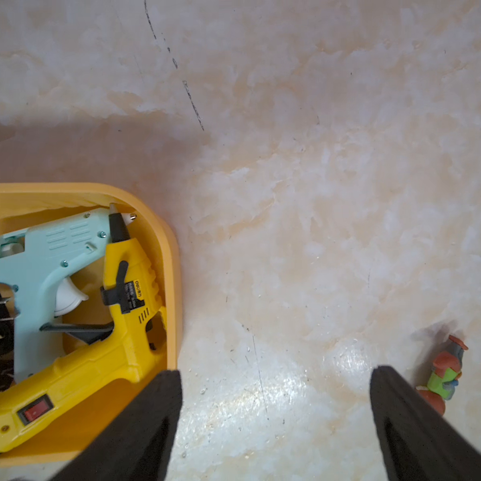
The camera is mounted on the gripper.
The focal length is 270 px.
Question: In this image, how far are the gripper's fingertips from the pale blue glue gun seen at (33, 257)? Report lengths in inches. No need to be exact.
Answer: ~8 inches

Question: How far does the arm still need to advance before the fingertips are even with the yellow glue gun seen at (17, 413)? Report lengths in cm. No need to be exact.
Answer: ~4 centimetres

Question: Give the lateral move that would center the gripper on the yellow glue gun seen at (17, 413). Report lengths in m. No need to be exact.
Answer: 0.16 metres left

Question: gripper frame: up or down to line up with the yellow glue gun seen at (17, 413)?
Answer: down

